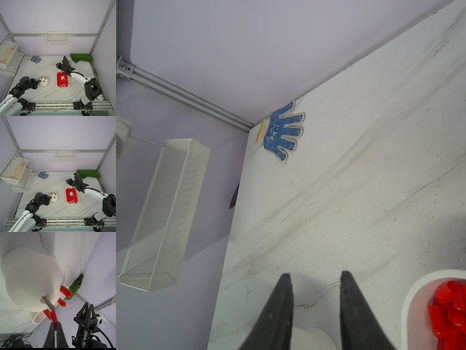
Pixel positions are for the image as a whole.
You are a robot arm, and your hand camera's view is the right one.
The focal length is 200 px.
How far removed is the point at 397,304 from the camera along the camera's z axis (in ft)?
0.754

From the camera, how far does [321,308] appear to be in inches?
12.47

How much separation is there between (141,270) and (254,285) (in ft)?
0.961

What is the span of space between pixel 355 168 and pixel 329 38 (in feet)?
0.849

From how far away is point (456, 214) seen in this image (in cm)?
20.2

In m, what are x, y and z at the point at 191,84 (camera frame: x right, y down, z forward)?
(-0.293, -0.254, 0.622)

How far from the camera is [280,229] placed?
17.90 inches

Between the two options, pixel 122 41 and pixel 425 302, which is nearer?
pixel 425 302

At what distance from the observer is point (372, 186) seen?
29.3cm

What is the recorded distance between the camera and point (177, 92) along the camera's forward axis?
2.125 feet

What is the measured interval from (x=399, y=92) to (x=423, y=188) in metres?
0.151

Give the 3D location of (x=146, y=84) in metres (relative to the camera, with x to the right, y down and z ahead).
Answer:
(-0.411, -0.244, 0.613)

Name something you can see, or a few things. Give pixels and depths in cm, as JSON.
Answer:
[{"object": "bench", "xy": [399, 181], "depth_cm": 26.1}]

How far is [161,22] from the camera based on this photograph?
439mm

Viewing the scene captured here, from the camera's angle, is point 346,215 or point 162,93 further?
point 162,93

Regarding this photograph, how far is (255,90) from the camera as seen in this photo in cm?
59.1

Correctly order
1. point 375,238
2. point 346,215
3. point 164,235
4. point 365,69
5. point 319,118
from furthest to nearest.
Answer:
point 164,235, point 319,118, point 365,69, point 346,215, point 375,238

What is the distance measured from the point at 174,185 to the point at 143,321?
33.3cm
